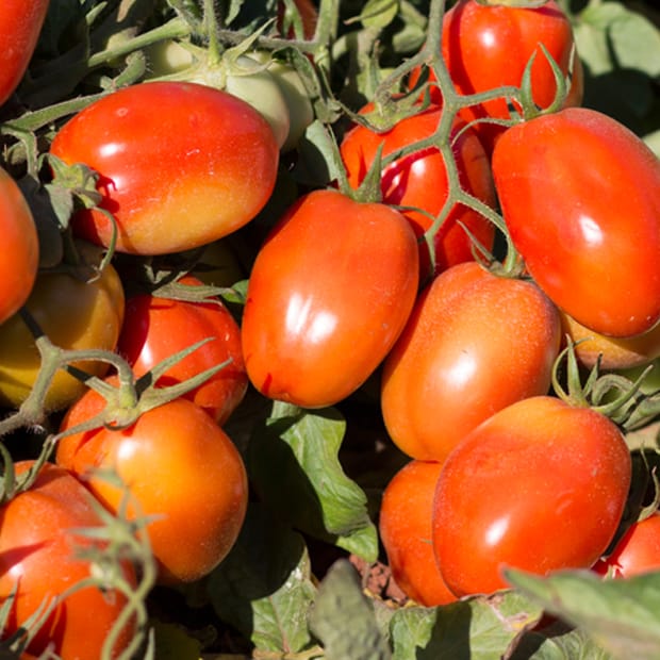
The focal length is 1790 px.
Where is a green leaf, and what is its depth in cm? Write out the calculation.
Pixel: (311, 478)
Edge pixels: (270, 417), (367, 560)
Size in the image = sqrt((367 - 270)**2 + (560 - 417)**2) = 173 px
Physical size ~ 5.7 cm
Depth = focal length * physical size / size in the image = 1790 * 5.7 / 173 = 59.0 cm
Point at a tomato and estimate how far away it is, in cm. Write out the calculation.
Pixel: (170, 165)
Edge pixels: (53, 154), (277, 165)
Size in the image = sqrt((277 - 53)**2 + (165 - 154)**2) = 224 px
Physical size ~ 6.6 cm
Depth = focal length * physical size / size in the image = 1790 * 6.6 / 224 = 52.7 cm
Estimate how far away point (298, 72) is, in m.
0.61
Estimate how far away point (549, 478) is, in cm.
51.8
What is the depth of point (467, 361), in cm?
54.5
